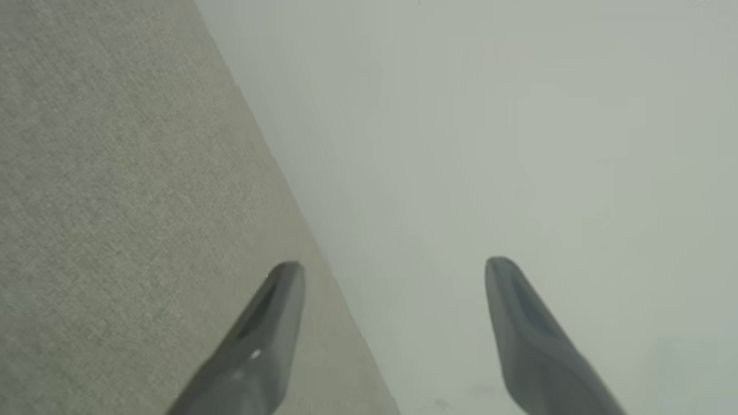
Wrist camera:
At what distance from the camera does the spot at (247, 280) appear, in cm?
31.8 cm.
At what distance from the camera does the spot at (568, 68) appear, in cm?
57.1 cm.
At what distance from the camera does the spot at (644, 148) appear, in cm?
61.6 cm.
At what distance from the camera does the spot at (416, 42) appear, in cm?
56.8 cm.
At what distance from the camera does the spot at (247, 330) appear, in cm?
8.6 cm.
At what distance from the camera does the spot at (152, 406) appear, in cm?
21.0 cm.
